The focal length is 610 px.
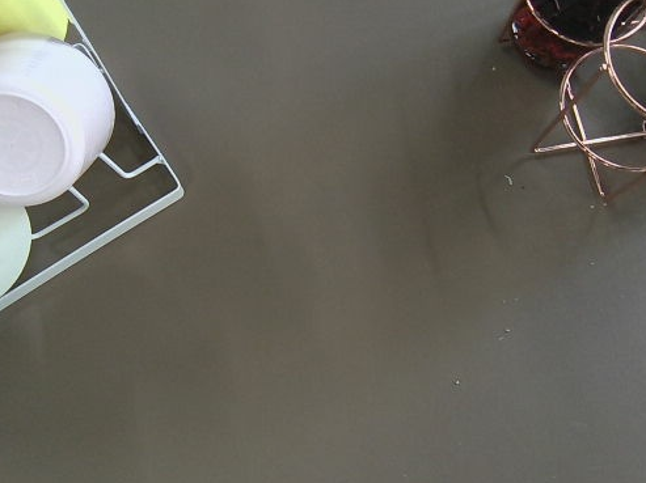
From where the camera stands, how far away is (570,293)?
41.1cm

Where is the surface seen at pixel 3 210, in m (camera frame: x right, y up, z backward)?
(-0.153, 0.015, -0.294)

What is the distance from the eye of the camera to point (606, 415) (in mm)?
390

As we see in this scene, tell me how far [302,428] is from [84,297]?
0.165 m

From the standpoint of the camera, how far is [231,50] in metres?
0.450

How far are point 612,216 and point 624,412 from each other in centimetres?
13.4

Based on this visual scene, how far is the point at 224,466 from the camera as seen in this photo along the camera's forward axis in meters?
0.370

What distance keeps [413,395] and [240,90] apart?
0.244 metres

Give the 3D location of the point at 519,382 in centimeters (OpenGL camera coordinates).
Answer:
(12.8, -9.2, -39.4)

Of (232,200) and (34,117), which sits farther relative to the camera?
(232,200)

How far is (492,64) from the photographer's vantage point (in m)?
0.455

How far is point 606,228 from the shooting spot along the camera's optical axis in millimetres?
425

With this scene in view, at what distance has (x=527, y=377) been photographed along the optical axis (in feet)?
1.295

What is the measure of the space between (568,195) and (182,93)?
0.924ft

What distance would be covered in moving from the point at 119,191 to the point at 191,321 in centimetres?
10.3

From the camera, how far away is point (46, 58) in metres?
0.283

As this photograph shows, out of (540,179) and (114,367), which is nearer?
(114,367)

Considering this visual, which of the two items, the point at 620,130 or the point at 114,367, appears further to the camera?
the point at 620,130

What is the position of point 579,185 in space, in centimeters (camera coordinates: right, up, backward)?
(18.1, 4.0, -43.2)

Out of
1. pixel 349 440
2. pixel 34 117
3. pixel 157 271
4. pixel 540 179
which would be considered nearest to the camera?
pixel 34 117

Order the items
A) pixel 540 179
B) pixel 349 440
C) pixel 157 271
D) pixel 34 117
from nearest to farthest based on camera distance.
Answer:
pixel 34 117 < pixel 349 440 < pixel 157 271 < pixel 540 179

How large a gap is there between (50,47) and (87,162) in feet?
0.190

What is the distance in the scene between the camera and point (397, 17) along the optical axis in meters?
0.462
